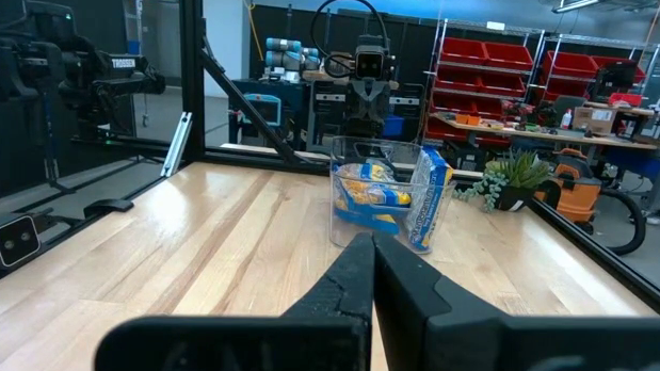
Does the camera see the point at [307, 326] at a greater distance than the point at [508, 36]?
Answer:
no
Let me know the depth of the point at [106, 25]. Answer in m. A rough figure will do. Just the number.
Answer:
2.8
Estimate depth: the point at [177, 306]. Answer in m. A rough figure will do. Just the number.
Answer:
0.3
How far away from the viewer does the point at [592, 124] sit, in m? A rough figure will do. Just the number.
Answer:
3.1
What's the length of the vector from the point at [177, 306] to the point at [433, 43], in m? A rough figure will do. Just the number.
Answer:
4.1
